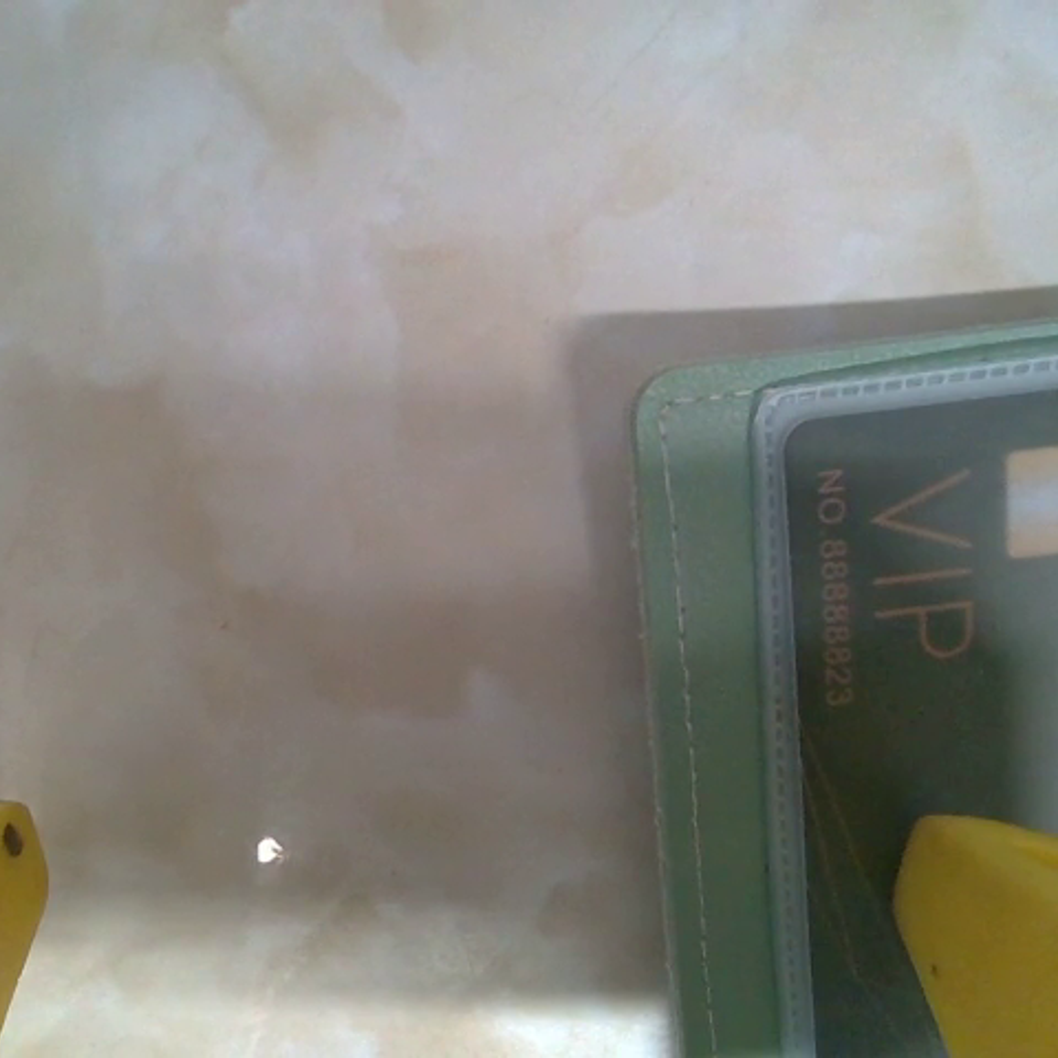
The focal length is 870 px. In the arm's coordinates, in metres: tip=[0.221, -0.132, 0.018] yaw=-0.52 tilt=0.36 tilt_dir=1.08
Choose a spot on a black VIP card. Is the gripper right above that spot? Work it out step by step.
Black VIP card: pixel (977, 662)
Spot straight below the gripper: (473, 818)
Error right in the picture ≈ 0.052 m
Error up in the picture ≈ 0.022 m
Picture right, in the arm's axes = (cos(yaw), sin(yaw)) = (cos(-0.52), sin(-0.52)) = (0.868, -0.497)
Picture up, in the arm's axes = (-sin(yaw), cos(yaw)) = (0.497, 0.868)
Move = error right × picture right + error up × picture up = 0.052 × (0.868, -0.497) + 0.022 × (0.497, 0.868) = (0.056, -0.007) m
Target = tip + move = (0.221, -0.132) + (0.056, -0.007) = (0.277, -0.139) m
Distance to move = √(0.056² + (-0.007)²) = 0.056 m
Lined up (within 0.02 m)? 0.056 ≥ 0.02, so no
